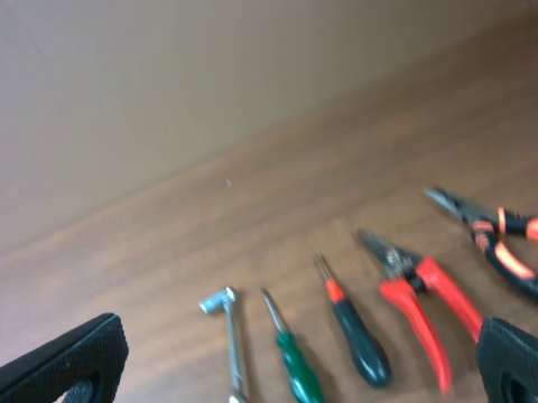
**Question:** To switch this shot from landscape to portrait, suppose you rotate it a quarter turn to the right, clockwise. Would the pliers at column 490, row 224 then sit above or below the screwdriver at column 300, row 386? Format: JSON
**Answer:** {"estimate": "below"}

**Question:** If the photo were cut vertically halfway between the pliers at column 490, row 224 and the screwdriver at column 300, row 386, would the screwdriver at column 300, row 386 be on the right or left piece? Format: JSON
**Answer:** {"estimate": "left"}

